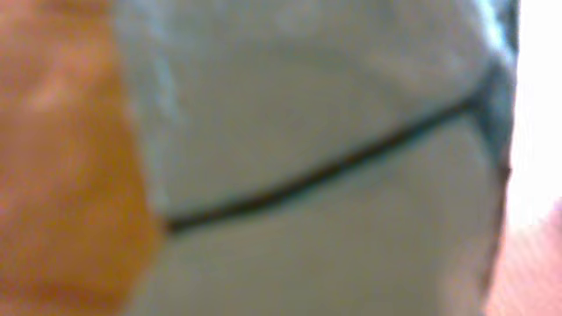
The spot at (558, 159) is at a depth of 15.1 cm.
